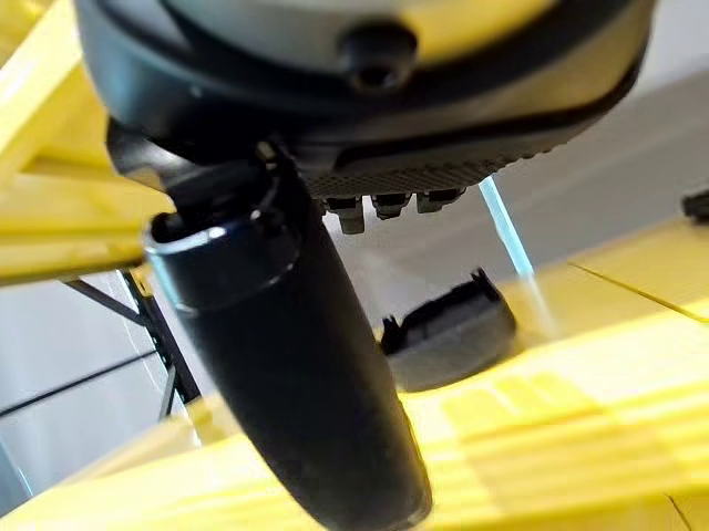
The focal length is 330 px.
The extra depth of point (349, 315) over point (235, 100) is 2.1cm.
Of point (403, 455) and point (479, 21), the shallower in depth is point (479, 21).
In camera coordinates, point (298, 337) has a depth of 6.2cm.
